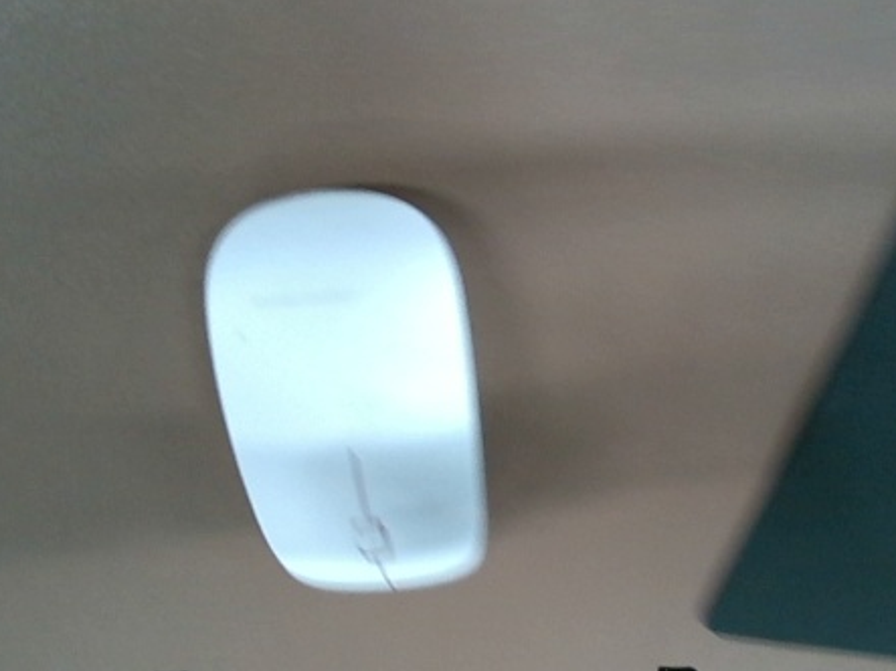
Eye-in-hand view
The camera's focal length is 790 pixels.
The z-distance from the camera to the mouse at (346,389) is 194 millimeters.
Measured across, the mouse at (346,389) comes to 63 millimeters.
